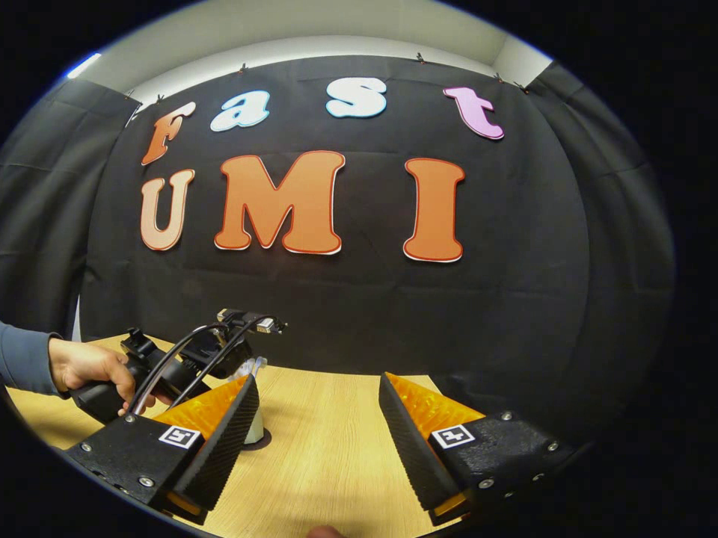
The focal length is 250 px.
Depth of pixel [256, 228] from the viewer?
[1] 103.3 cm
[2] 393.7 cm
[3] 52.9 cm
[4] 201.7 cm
3
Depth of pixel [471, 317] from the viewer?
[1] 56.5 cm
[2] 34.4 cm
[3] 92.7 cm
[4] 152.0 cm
1
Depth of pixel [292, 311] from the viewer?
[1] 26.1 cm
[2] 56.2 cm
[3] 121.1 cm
2
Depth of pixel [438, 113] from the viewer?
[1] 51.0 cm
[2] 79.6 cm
1
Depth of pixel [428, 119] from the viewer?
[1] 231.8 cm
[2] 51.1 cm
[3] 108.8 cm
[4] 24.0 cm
2
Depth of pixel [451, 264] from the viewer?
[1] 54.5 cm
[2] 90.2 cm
1
